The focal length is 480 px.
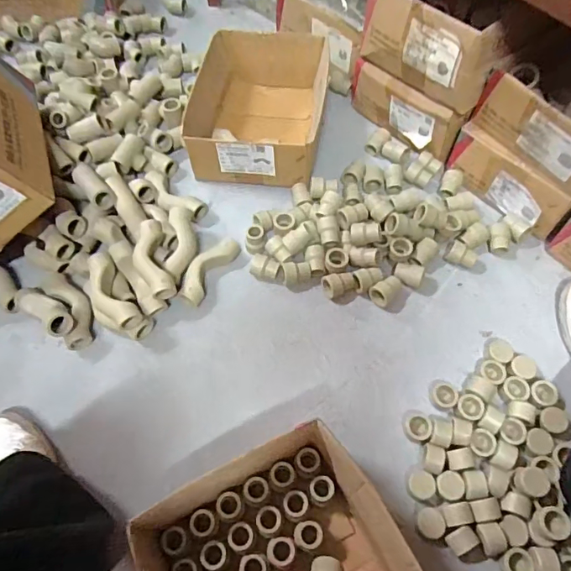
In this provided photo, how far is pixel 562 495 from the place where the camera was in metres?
0.555

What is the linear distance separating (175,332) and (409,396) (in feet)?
1.107

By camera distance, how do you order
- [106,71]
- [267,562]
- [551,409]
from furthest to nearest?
[106,71] > [551,409] > [267,562]

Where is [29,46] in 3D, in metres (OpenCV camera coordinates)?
(-0.503, -0.470, 0.934)

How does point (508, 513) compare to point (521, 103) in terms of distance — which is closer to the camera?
point (508, 513)

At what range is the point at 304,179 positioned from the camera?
0.754m

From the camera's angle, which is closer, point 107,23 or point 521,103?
point 521,103

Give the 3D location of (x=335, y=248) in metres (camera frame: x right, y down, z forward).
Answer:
(0.074, -0.054, 0.706)

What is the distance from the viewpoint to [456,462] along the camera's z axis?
0.576 metres

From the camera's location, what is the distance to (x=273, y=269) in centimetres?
69.8

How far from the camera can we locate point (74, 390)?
64.9cm

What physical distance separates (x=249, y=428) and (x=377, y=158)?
489 millimetres

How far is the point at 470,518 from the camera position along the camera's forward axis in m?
0.550

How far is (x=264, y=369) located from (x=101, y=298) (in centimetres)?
24.1

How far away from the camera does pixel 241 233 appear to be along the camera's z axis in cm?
76.8

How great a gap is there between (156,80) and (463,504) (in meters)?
0.812

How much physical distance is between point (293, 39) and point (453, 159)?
34.1 centimetres

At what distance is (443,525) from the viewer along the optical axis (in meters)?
0.547

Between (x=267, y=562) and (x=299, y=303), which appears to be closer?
(x=267, y=562)

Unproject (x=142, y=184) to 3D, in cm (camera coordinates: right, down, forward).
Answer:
(-22.5, -15.9, 74.5)

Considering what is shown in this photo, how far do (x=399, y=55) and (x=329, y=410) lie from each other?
52.4 cm

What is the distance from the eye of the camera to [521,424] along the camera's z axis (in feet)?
1.955

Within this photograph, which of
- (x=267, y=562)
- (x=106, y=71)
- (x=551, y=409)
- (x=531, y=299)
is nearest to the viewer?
(x=267, y=562)
